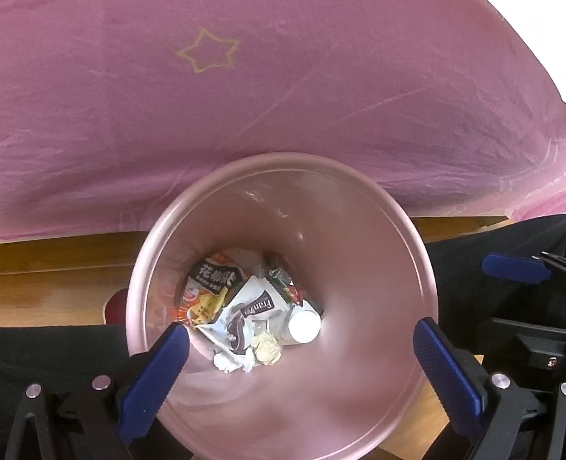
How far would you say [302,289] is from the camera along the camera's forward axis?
0.32 metres

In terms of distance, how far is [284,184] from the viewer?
0.18m

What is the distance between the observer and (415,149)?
0.17 metres

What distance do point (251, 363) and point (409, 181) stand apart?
241 millimetres

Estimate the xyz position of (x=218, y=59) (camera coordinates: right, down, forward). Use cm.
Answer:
(-2.3, -6.0, 8.3)

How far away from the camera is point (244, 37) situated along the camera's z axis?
0.252 ft

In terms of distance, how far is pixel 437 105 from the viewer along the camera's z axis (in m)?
0.12

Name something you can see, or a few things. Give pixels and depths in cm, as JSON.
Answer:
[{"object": "pink star-print sheet", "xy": [256, 77], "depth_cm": 9.7}, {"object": "pink waste bin", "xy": [402, 286], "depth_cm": 20.8}, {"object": "small white bottle", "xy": [304, 327], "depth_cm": 29.5}]

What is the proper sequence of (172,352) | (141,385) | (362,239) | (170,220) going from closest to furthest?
(141,385)
(172,352)
(170,220)
(362,239)

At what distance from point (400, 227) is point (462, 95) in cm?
10.6

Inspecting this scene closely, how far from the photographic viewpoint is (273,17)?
0.07 m

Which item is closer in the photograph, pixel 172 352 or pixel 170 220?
pixel 172 352

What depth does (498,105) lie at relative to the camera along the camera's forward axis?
4.76 inches

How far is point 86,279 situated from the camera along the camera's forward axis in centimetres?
32.6

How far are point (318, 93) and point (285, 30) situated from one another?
38 mm

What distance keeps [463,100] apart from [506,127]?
68 millimetres

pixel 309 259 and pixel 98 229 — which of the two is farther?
pixel 309 259

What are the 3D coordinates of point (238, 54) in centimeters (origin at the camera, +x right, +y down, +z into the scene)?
(-1.6, -6.2, 8.3)
